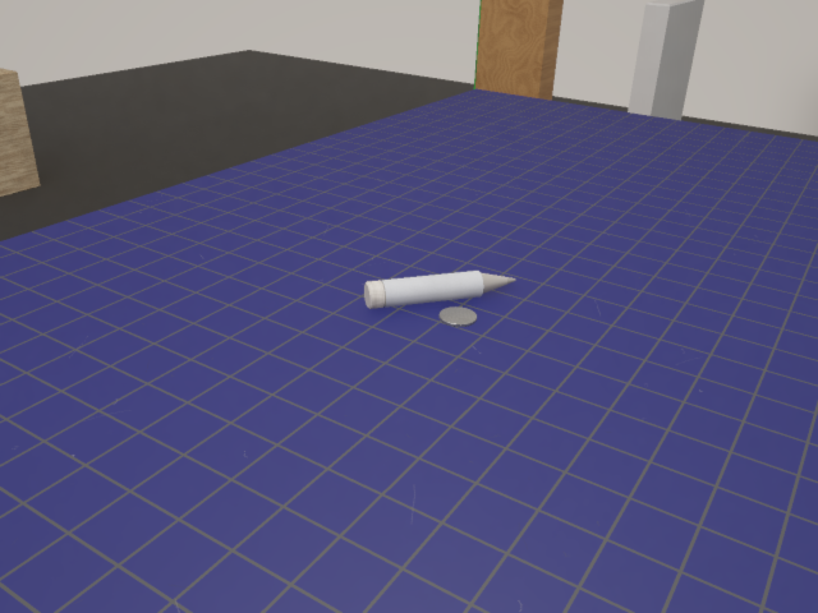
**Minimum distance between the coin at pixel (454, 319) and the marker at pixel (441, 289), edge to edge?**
0.3 in

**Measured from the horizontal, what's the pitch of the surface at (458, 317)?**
1°

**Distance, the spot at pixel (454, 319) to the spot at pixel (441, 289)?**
1.0 in

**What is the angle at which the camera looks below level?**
27°

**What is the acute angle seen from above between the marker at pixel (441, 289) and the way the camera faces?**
72°

